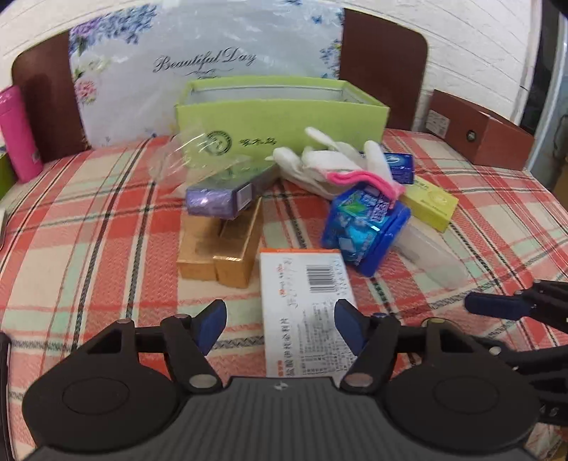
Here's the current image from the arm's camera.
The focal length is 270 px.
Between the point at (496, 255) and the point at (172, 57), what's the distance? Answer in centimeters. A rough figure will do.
56 cm
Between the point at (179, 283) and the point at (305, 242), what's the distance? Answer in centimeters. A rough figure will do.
12 cm
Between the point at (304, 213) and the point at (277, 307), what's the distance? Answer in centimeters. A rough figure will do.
13 cm
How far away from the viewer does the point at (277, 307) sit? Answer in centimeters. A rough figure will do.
17 cm
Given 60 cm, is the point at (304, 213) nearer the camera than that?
Yes
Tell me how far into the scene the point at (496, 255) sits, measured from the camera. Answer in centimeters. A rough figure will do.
25 cm
